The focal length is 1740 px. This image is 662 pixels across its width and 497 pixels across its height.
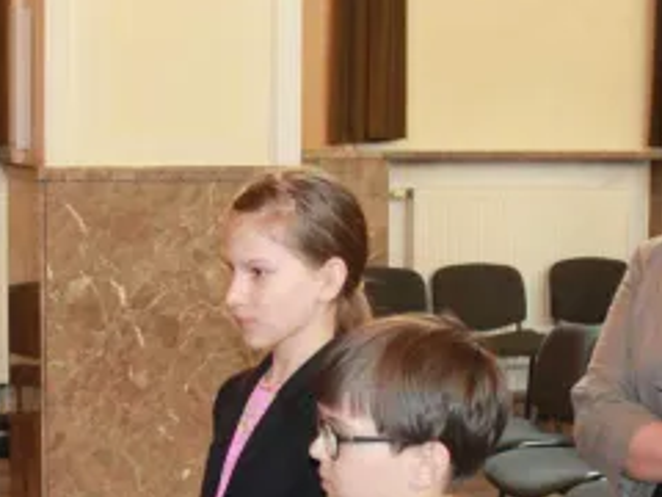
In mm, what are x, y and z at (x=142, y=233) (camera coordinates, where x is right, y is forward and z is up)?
(-677, 6209, 54)

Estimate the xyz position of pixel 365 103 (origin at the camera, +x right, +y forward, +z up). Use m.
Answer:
(0.19, 9.55, 0.79)

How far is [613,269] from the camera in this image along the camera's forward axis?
386 inches

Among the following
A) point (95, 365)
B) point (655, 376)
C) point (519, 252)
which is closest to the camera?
point (655, 376)

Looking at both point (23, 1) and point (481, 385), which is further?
point (23, 1)

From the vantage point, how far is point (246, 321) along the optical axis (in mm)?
2611

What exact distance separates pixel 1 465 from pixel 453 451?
6.99m

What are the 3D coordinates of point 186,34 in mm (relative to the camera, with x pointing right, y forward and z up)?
(-525, 6291, 774)

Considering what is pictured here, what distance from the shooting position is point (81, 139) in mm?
6204

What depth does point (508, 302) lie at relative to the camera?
31.5 feet

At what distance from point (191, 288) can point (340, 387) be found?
4244 millimetres

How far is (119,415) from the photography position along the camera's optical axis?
6.21 m

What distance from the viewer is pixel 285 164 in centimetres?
639

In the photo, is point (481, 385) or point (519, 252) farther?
point (519, 252)

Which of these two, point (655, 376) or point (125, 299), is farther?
point (125, 299)

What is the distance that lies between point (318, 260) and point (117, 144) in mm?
3723

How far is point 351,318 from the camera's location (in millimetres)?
2713

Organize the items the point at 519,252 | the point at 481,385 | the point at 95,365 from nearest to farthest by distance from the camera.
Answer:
the point at 481,385 < the point at 95,365 < the point at 519,252

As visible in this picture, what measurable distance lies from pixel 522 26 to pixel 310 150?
1.65m

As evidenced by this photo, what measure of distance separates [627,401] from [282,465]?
67cm

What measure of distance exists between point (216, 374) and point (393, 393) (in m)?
4.34

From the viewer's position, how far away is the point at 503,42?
1009 centimetres

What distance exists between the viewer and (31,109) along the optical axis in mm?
6412
